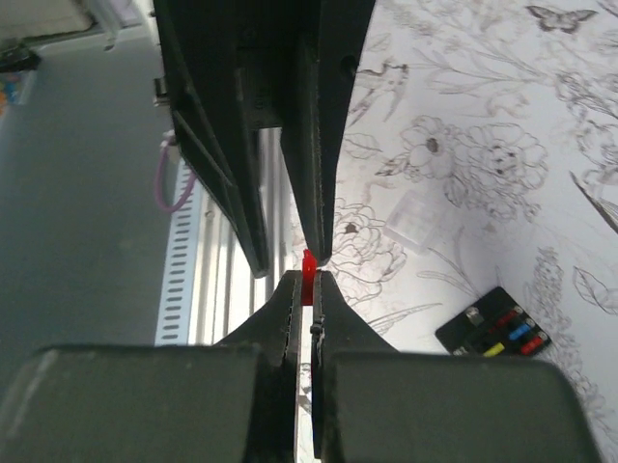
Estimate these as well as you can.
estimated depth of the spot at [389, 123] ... 0.51 m.
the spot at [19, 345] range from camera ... 0.46 m.
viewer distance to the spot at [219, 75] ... 0.13 m.
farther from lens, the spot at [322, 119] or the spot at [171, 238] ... The spot at [171, 238].
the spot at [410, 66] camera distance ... 0.55 m.
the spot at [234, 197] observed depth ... 0.15 m.
